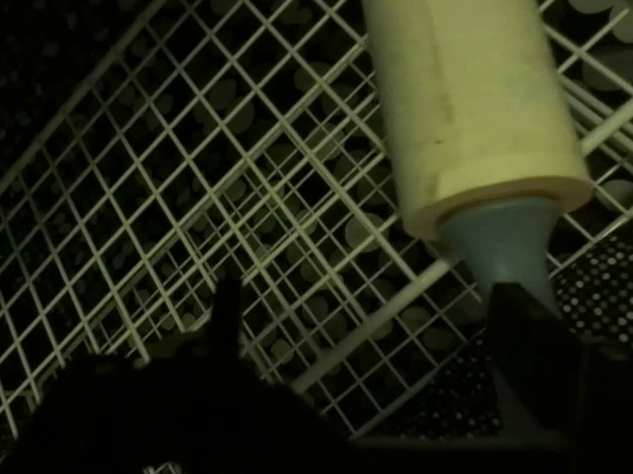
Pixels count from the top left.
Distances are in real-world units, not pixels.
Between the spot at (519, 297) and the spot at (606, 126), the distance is 4.8 inches.
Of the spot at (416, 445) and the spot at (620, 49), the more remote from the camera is the spot at (620, 49).
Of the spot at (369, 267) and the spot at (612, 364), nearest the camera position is the spot at (612, 364).
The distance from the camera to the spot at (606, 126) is 9.5 inches.
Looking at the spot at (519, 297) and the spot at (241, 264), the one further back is the spot at (241, 264).
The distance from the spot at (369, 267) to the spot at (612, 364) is 15.7 inches.
